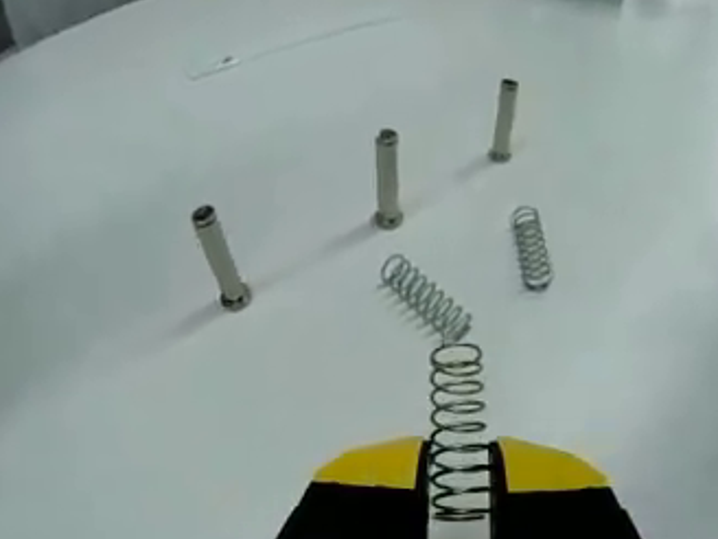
depth of pixel [228, 268]

21.7 centimetres

depth of pixel [211, 104]

40.0 centimetres

depth of pixel [73, 290]

25.4 centimetres

depth of pixel [366, 213]

27.8 centimetres

depth of pixel [226, 329]

22.7 centimetres

depth of pixel [708, 77]

41.1 centimetres

